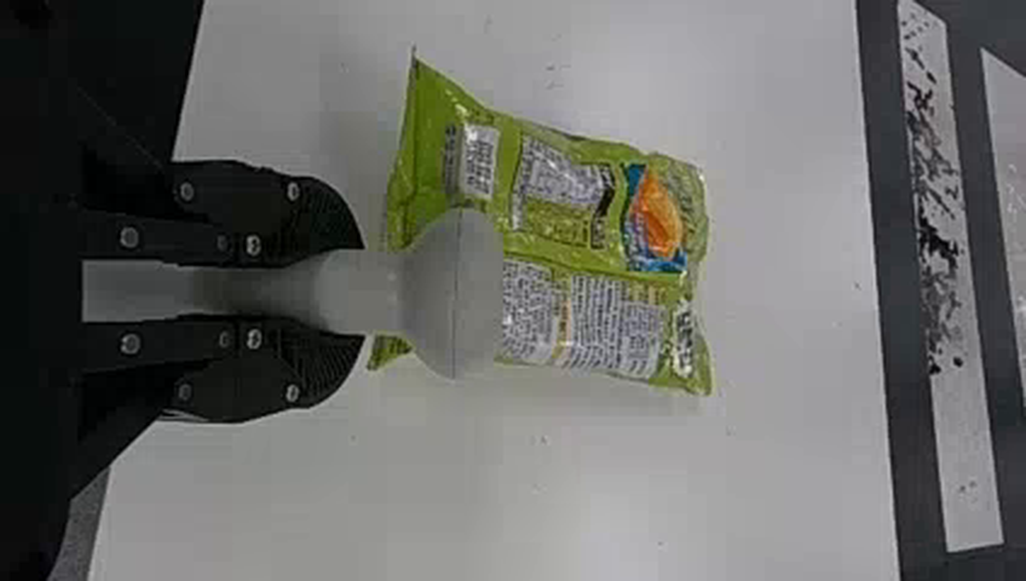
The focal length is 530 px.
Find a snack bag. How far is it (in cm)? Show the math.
Pixel: (594, 204)
Endpoints: (535, 363), (578, 137)
Span in the image = √((578 - 535)² + (363 - 137)²) = 230 px
Real span ≈ 13.8 cm
Depth = focal length × real span / span in the image = 530 × 13.8 / 230 = 31.8 cm
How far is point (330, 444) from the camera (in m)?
0.270
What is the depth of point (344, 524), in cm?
26.8
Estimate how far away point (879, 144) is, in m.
2.002
